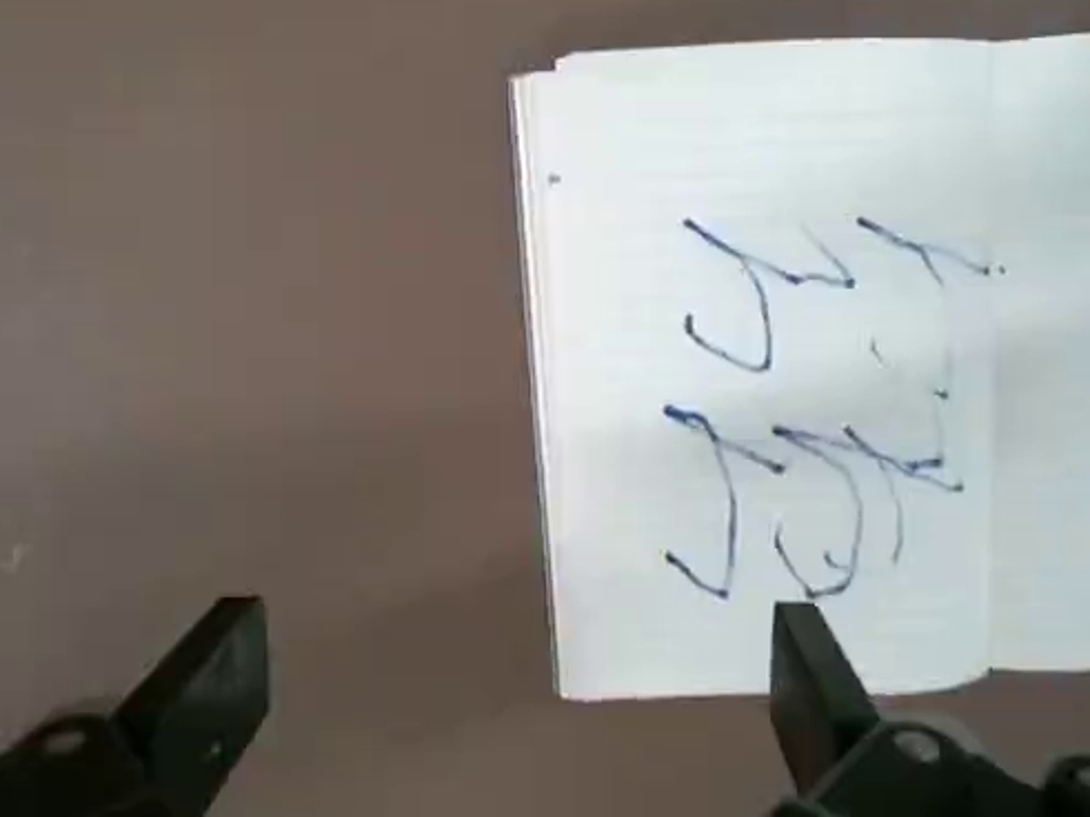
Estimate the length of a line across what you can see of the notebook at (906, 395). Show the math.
Real span ≈ 21.4 cm
Opposite edges: (892, 40), (918, 690)
Span in pixels = √((918 - 892)² + (690 - 40)²) = 651 px
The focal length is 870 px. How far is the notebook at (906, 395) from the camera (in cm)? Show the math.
Distance = focal length · real span / span in pixels = 870 · 21.4 / 651 = 28.6 cm
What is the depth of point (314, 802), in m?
0.30
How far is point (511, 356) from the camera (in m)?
0.28
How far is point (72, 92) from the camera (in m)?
0.28
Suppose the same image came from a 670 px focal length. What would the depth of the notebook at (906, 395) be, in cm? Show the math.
Distance = focal length · real span / span in pixels = 670 · 21.4 / 651 = 22.0 cm
